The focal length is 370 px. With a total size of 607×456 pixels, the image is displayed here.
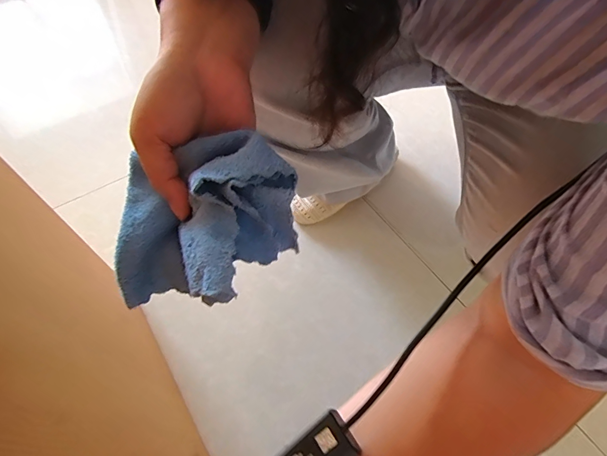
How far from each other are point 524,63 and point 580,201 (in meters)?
0.082

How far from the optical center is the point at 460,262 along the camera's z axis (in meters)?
0.593

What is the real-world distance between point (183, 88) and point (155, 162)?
0.162 ft

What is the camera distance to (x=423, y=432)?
0.240 metres

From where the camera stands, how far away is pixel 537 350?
203mm

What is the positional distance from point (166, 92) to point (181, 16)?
0.049 meters

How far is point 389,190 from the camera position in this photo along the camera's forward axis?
0.695 meters

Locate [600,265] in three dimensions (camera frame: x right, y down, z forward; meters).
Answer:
(0.139, 0.018, 0.175)

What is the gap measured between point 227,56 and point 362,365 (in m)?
0.421

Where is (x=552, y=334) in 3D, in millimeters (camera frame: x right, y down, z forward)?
(127, 54, 190)

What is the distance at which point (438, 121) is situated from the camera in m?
0.716

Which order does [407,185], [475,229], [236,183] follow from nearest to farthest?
[236,183], [475,229], [407,185]

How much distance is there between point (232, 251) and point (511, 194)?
24.8 centimetres

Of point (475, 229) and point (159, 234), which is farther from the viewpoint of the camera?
point (475, 229)

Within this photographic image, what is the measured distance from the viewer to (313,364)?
52.0 centimetres

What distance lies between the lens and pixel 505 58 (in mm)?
213

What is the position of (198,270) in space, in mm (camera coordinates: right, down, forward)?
(-64, 26, 229)

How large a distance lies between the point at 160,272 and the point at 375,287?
380 millimetres

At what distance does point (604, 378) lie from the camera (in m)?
0.186

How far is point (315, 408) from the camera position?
479 mm

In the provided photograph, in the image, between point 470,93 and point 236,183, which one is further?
point 470,93

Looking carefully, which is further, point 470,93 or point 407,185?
point 407,185

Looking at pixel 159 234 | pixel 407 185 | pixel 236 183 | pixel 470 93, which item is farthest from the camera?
pixel 407 185
